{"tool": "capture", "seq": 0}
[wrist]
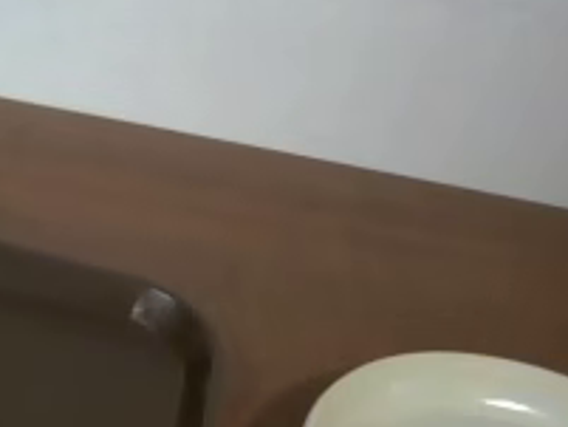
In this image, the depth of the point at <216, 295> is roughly 457 mm.
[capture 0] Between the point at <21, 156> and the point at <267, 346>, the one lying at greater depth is the point at <21, 156>.
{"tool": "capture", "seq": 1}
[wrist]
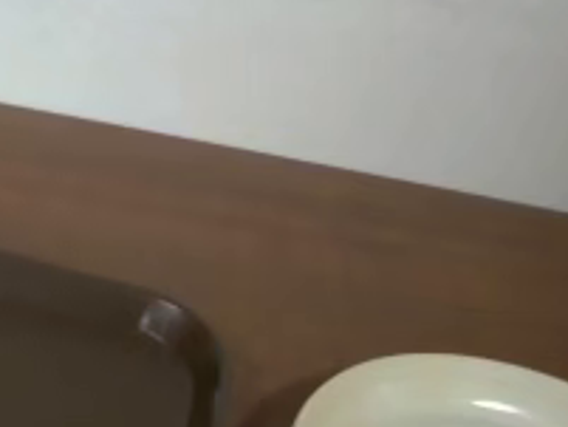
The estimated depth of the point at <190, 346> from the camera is 406 mm.
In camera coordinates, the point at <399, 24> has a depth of 605 mm.
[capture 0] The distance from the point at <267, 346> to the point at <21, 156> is 205 mm.
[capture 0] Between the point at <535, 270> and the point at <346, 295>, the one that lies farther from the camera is the point at <535, 270>.
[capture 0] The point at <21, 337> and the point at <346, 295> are 180 mm apart.
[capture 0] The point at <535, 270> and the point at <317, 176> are 143 mm apart.
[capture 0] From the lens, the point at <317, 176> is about 615 mm away.
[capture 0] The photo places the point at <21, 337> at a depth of 381 mm.
